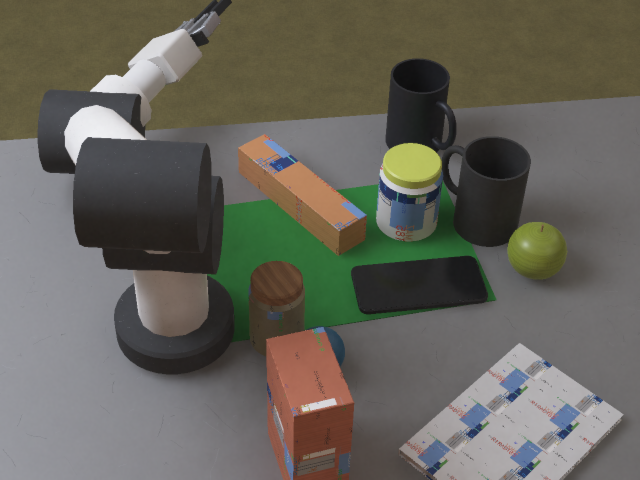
Query: In the actual world, the mug at pixel (419, 108) is how far from the box at pixel (308, 407)? No need to be exact.
Result: 2 ft
Query: Camera-wise, the box at pixel (308, 407) or the mug at pixel (419, 108), which is closer?
Result: the box
Query: Report the depth value at the point at (508, 233). No need to be exact.
Result: 5 ft
Query: How far away does the point at (478, 465) sit from the point where this was shot? No need to be exact.
Result: 4 ft
Query: Tell me how far into the scene the jar at pixel (275, 302) sits, measured from the camera. No need to be exact.
Result: 4 ft
Query: Depth to the point at (234, 127), please. No need to be exact.
Result: 5 ft
Query: Is the point at (499, 125) in front of the point at (81, 264), as seen from the camera?
Result: no
Query: From the camera, how far is the point at (526, 319)? No need to be exact.
Result: 4 ft
